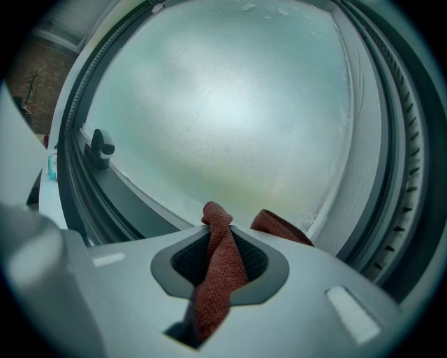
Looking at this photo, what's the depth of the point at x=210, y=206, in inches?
4.2in

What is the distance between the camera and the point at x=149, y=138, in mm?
136mm

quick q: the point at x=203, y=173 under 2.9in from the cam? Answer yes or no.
no

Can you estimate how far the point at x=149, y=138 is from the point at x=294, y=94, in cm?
20.4cm

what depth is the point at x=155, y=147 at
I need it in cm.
13.4cm

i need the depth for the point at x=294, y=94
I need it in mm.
90mm

